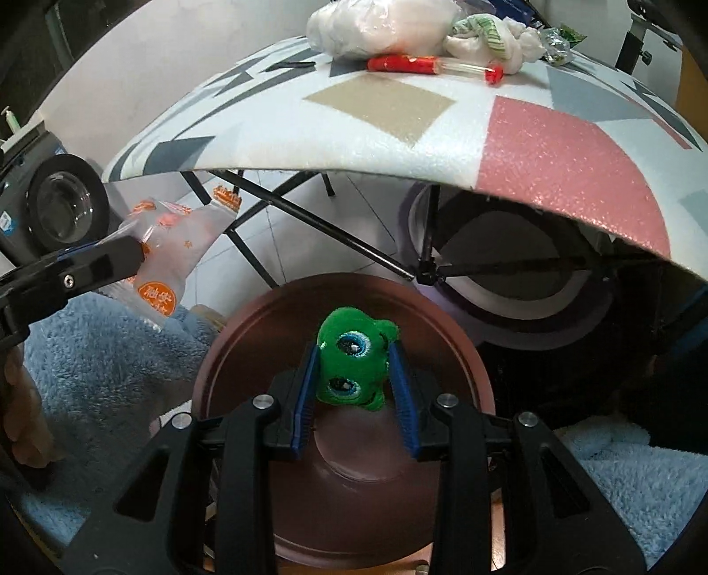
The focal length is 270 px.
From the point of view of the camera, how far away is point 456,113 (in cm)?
9.0

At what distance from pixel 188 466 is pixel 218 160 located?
0.475ft

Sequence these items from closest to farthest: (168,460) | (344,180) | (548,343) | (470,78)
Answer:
1. (168,460)
2. (470,78)
3. (548,343)
4. (344,180)

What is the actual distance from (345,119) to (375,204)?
0.697m

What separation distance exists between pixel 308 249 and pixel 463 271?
0.510 m

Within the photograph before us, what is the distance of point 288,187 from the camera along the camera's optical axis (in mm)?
311

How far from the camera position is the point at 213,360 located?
0.752ft

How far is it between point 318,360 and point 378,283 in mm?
130

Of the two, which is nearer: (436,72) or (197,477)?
(197,477)

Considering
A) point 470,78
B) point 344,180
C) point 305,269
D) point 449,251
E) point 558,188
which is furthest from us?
point 344,180

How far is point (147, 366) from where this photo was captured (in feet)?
0.841

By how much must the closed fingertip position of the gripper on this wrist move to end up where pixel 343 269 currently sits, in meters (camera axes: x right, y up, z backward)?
(-0.028, 0.072, -0.557)

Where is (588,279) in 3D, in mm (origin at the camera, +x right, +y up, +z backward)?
(374, 7, -316)

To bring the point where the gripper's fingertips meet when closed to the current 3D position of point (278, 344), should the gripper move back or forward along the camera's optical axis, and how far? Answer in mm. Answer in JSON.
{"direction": "forward", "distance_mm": 157}

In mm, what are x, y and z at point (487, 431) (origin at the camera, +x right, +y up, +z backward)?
(40, -44, -66)

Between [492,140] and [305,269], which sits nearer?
[492,140]

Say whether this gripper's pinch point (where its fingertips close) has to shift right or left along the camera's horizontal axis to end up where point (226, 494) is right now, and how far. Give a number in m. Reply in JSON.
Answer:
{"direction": "left", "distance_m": 0.030}

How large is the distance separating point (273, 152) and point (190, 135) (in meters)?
0.116

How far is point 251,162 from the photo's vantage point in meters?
0.117

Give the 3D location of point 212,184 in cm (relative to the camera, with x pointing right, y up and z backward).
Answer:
(-67.8, 47.6, -111.6)

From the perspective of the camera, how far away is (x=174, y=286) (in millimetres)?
104

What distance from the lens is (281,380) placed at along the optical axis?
3.63 inches

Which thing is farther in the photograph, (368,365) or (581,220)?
(368,365)

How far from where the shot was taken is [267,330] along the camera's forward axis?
0.266 metres

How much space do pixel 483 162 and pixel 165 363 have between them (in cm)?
40.0

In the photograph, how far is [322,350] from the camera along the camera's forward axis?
118 mm

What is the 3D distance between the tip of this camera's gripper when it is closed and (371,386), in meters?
0.017
